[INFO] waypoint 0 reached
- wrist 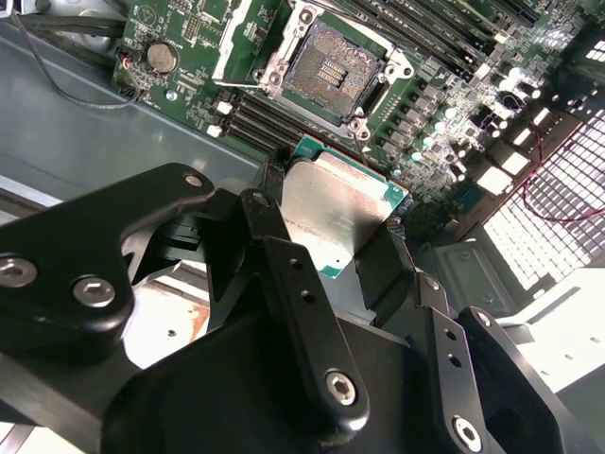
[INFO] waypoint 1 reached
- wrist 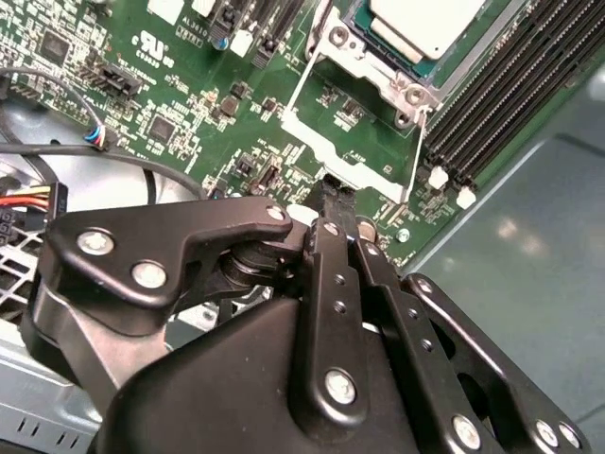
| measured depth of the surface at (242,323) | 76 millimeters |
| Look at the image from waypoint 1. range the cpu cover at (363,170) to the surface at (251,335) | 148 millimeters |
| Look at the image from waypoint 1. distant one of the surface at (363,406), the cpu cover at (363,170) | the cpu cover at (363,170) |
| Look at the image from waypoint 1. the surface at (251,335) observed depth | 73 millimeters |
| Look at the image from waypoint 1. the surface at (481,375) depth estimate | 98 millimeters |
